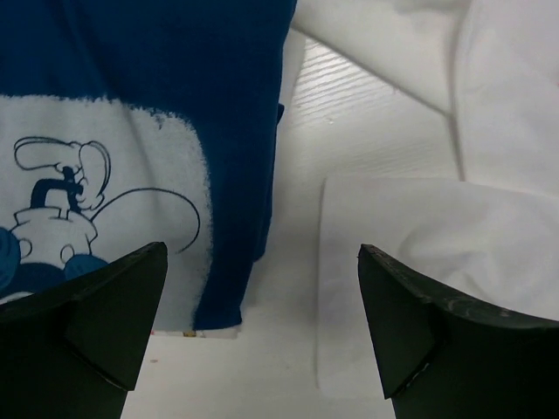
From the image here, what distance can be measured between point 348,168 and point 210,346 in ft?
0.571

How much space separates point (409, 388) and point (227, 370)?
21.5 centimetres

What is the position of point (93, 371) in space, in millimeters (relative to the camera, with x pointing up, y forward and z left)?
(-43, 91, 48)

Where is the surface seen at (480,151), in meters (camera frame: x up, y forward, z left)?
(0.038, 0.208, -0.128)

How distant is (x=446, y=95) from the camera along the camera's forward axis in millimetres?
204

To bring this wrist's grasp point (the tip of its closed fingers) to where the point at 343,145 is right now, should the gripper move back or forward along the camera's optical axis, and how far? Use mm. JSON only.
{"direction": "forward", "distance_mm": 70}

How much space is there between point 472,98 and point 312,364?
216mm

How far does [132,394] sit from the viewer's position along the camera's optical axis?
0.295 meters

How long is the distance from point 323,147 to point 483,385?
0.576ft

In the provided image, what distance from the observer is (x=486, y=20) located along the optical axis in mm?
193

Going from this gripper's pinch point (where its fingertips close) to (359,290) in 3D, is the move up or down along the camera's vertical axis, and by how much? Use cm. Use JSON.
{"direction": "down", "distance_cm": 3.9}

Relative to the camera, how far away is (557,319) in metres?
0.233

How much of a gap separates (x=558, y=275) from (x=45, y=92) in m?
0.313

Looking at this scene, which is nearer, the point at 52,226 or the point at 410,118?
the point at 52,226

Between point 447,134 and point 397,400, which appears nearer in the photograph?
point 397,400

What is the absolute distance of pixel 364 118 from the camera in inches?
8.42

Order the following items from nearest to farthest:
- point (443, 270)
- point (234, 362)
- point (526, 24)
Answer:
1. point (526, 24)
2. point (443, 270)
3. point (234, 362)

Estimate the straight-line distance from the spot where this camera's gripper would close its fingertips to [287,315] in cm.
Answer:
12.5

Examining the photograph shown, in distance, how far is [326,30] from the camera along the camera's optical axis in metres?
0.204

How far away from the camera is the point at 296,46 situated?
0.682 ft

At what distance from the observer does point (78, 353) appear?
0.278 feet

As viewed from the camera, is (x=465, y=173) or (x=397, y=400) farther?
(x=465, y=173)

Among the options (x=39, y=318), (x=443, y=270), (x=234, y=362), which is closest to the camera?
(x=39, y=318)

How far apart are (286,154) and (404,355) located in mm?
154

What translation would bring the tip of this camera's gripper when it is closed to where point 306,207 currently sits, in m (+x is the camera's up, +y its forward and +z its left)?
(0.020, 0.084, -0.028)

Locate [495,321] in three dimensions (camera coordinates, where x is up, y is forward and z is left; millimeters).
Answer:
(-21, 66, -43)

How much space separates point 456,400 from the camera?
0.072m
